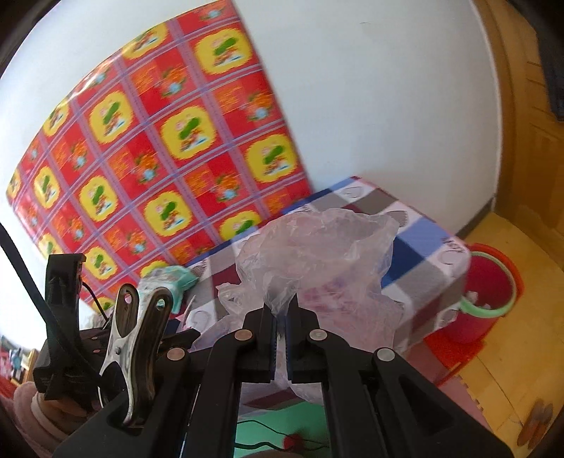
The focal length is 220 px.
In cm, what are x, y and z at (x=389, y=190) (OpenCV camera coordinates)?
(36.2, -15.8, 66.1)

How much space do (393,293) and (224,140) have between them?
1.495 feet

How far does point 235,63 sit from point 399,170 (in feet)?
1.933

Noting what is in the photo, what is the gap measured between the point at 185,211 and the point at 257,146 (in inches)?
9.46

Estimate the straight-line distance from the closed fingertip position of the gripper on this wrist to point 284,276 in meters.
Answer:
0.013

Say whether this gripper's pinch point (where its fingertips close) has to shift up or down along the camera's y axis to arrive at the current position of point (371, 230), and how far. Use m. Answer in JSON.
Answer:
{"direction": "up", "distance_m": 0.041}

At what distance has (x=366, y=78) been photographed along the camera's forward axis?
17.47 inches

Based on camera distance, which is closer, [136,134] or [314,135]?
[136,134]

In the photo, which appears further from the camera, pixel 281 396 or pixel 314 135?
pixel 314 135

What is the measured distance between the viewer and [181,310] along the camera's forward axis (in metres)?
0.436

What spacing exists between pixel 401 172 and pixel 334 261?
2.180 feet

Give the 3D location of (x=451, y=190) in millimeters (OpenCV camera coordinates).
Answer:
(790, -217, 773)

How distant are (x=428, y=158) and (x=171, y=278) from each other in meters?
0.916

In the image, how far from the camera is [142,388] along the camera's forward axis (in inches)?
1.89

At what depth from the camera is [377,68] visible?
1.415ft

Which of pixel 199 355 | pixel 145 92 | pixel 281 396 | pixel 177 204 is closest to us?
pixel 199 355

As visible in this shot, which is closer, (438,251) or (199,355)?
(199,355)

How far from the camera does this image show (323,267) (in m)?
0.135

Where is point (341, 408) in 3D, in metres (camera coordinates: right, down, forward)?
(0.016, 0.048, 0.045)

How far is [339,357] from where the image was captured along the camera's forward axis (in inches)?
2.62

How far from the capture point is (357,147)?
552mm

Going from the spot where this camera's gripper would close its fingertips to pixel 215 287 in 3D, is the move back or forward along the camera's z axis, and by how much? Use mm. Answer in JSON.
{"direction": "forward", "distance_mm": 324}

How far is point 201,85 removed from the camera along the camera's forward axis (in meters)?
0.365

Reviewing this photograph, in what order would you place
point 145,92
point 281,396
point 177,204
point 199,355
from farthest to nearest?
1. point 177,204
2. point 145,92
3. point 281,396
4. point 199,355

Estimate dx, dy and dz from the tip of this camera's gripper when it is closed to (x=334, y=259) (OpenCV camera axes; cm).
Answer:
(3.3, -2.1, 1.1)

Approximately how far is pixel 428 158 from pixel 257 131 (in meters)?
0.627

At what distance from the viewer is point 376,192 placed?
0.487 meters
